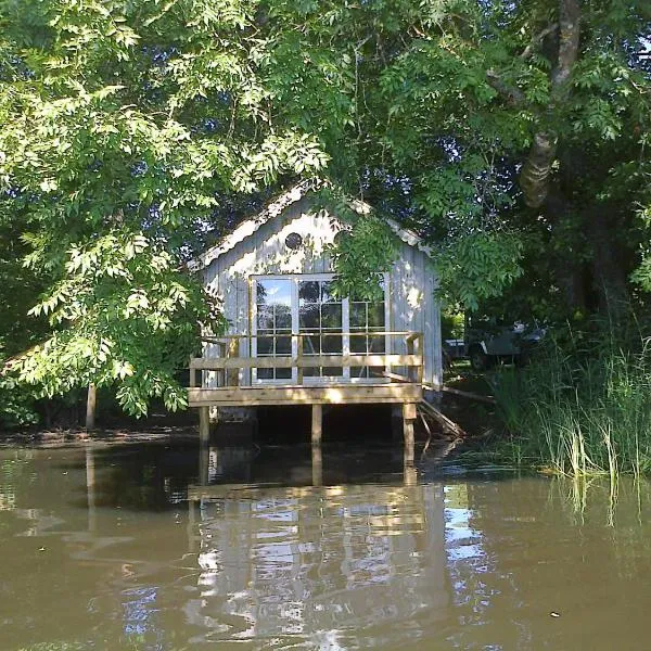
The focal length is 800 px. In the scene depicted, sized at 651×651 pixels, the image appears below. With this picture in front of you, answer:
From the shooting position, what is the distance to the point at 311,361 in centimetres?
1218

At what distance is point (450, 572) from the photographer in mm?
5699

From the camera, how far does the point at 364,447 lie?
1343 cm

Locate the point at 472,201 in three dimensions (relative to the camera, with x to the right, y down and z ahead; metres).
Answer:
(1.63, -1.37, 8.84)

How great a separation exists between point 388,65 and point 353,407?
8.69 meters

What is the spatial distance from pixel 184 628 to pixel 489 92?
5.68m

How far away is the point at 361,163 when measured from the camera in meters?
10.0

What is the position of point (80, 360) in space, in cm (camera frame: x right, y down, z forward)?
(-214, 31, 698)

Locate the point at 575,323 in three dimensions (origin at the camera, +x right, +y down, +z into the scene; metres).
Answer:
(3.99, -0.03, 12.75)

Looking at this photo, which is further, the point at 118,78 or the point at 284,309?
the point at 284,309

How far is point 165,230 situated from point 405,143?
2772 millimetres

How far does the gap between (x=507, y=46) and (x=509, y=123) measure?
1127 millimetres

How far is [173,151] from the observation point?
277 inches

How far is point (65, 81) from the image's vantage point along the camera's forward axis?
7.09m

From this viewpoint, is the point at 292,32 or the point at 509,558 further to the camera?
the point at 292,32

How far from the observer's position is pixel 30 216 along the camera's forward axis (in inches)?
322

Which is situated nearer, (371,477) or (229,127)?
(229,127)

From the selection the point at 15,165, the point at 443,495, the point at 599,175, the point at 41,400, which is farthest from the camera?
the point at 41,400

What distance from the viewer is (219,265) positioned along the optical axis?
14.7m

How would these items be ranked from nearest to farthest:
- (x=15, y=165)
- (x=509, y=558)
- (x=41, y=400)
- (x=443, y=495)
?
(x=509, y=558)
(x=15, y=165)
(x=443, y=495)
(x=41, y=400)

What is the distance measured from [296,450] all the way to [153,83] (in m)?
6.77

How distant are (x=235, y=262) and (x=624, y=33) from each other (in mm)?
8036

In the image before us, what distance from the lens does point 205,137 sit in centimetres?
800
